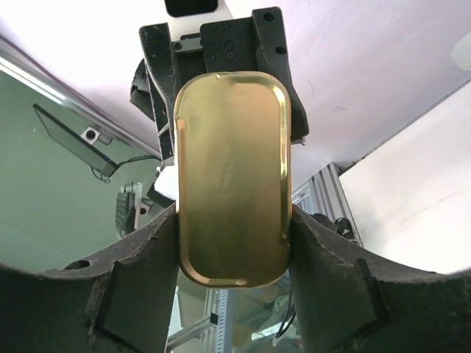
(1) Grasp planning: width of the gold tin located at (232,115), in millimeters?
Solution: I'd estimate 48 mm.
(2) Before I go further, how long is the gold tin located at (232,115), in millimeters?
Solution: I'd say 93 mm.
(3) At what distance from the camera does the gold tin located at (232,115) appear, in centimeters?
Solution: Depth: 12.4 cm.
